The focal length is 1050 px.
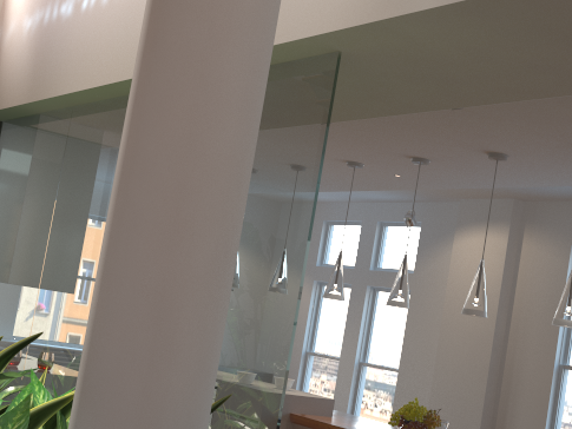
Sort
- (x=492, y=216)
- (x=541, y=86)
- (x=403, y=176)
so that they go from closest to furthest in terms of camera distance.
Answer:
(x=541, y=86) < (x=403, y=176) < (x=492, y=216)

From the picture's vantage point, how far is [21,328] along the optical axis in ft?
18.4

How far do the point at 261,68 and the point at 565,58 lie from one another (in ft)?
3.82

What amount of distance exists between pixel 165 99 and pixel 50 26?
348cm

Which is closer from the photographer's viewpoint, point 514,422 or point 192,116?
point 192,116

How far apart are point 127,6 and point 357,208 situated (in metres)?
6.50

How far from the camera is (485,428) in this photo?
349 inches

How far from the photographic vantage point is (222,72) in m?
2.48

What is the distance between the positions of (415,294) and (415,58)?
264 inches

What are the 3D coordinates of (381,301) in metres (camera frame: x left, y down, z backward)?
(-0.98, 0.89, -10.68)

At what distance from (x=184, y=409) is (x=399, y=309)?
812cm

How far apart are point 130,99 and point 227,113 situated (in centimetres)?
26

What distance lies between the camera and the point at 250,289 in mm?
3793

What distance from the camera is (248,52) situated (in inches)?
99.1

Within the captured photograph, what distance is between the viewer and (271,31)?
2.60 meters

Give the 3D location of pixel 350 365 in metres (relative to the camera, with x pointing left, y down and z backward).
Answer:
(-0.67, 1.56, -10.70)

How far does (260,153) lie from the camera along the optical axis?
393cm

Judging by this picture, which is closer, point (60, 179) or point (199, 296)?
point (199, 296)

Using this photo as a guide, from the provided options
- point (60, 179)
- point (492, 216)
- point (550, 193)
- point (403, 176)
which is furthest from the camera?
point (492, 216)

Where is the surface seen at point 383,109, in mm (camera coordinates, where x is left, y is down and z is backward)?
(-414, -445, -4403)

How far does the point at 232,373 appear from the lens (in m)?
3.78

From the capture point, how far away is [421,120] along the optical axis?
18.8 feet
